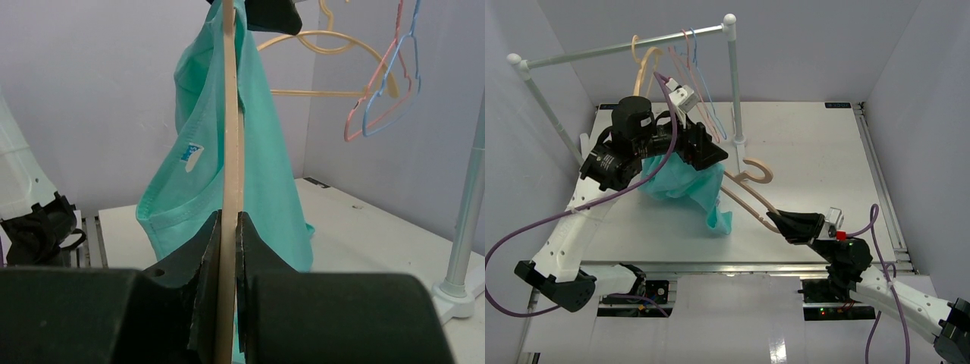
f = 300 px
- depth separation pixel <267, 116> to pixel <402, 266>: 0.373 metres
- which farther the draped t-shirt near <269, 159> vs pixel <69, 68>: pixel <69, 68>
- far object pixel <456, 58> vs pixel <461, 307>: pixel <456, 58>
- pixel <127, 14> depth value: 0.685 metres
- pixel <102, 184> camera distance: 0.783 metres
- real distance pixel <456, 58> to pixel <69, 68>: 0.848 metres
